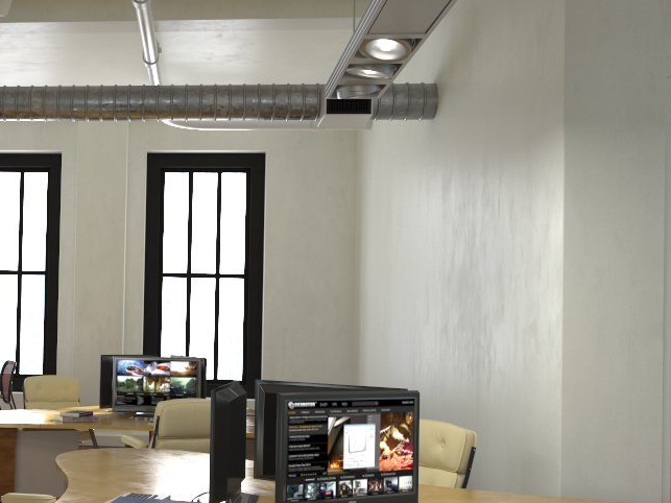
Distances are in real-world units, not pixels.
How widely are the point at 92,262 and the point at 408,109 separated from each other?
5127 millimetres

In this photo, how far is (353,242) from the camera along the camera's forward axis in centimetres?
1264

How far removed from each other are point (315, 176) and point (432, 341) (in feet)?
15.1

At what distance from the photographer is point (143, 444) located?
693cm

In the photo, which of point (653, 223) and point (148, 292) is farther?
point (148, 292)

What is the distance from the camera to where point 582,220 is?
580 centimetres

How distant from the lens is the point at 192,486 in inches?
183

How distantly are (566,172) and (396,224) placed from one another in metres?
4.42

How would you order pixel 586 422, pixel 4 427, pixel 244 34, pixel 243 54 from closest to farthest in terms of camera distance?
pixel 586 422 → pixel 4 427 → pixel 244 34 → pixel 243 54

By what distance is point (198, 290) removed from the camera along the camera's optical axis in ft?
65.4

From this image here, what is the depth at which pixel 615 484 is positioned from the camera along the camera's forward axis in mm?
5696

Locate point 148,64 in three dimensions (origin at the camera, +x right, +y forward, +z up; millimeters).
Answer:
(-1702, 8573, 1750)

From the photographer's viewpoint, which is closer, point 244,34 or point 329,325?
point 244,34

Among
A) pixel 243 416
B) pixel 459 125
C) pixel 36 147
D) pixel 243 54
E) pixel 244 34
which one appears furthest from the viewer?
pixel 36 147

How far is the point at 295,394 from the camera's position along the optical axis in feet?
12.6

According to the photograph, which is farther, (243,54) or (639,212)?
(243,54)

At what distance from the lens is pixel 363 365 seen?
462 inches

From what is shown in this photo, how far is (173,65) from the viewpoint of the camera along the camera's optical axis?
400 inches

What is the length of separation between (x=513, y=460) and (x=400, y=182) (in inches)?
166

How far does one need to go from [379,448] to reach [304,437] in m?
0.43

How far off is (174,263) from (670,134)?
14.8m

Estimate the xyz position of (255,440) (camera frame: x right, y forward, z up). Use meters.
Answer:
(-0.40, 4.77, -0.97)

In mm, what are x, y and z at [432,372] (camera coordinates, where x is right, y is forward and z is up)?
(812, 8490, -1053)
